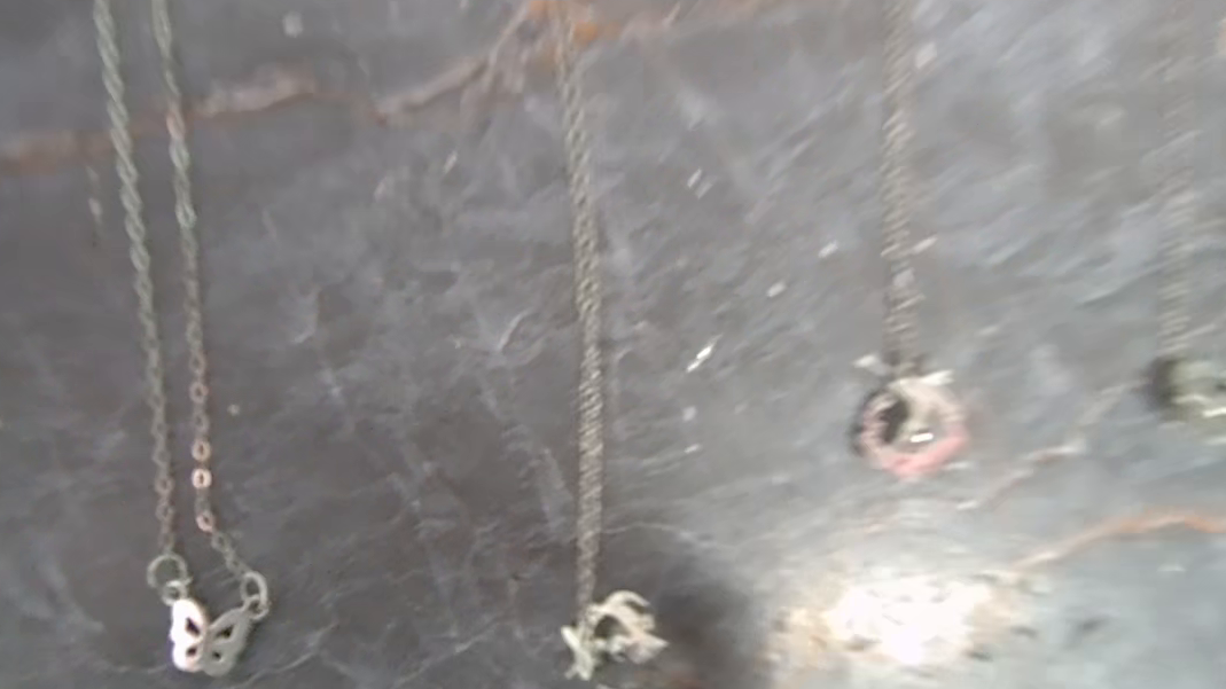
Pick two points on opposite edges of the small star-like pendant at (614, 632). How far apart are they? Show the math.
Physical size: about 1.3 cm
Edges: (570, 653), (653, 615)
Size in the image = sqrt((653 - 570)^2 + (653 - 615)^2) = 91 px
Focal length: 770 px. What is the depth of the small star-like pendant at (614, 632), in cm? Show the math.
Distance = focal length * physical size / size in the image = 770 * 1.3 / 91 = 11.0 cm
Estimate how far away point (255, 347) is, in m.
0.10
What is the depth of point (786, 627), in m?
0.12
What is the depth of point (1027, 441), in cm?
12.1
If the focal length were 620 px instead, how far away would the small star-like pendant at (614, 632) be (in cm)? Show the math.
Distance = focal length * physical size / size in the image = 620 * 1.3 / 91 = 8.9 cm
